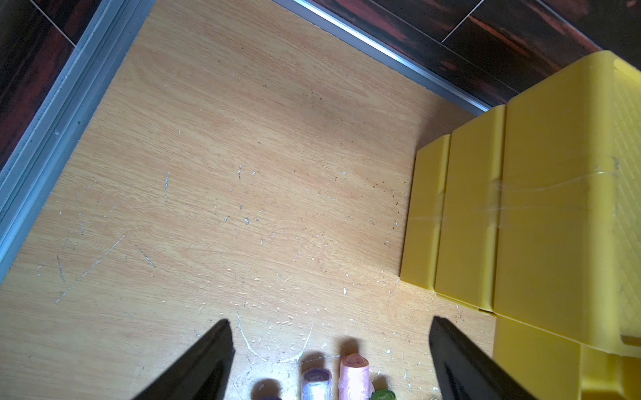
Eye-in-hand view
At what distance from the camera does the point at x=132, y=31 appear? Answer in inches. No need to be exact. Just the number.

11

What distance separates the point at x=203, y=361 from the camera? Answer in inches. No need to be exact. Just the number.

3

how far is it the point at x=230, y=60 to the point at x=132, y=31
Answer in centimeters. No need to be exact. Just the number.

12

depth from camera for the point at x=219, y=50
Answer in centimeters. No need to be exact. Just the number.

32

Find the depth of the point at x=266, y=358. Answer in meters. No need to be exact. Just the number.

0.29

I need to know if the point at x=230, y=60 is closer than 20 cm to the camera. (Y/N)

N

